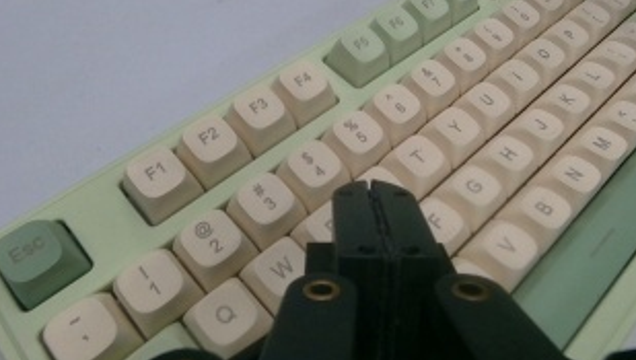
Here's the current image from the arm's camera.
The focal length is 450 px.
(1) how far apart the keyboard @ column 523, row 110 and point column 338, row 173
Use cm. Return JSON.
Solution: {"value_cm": 8.0}
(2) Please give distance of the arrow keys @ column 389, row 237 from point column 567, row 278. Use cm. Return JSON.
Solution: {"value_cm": null}
